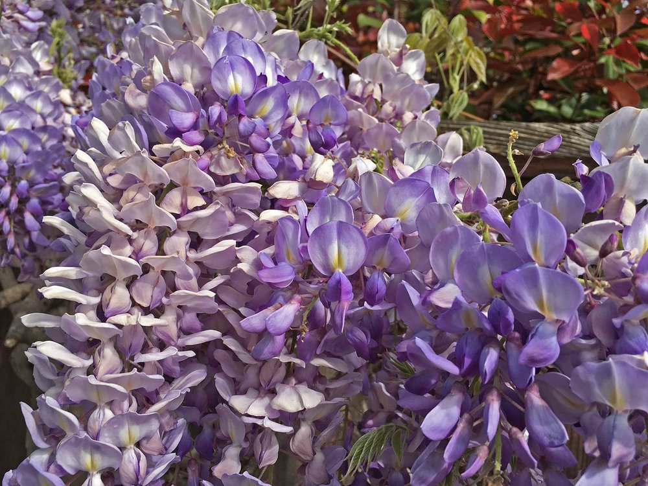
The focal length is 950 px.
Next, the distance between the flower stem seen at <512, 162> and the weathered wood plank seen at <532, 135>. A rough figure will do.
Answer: about 0.25 metres
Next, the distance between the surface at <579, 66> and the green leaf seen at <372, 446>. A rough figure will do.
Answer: about 0.44 metres
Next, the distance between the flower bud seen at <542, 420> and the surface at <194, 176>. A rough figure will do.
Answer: about 0.17 metres
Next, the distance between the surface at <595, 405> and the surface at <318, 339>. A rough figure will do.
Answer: about 0.11 metres
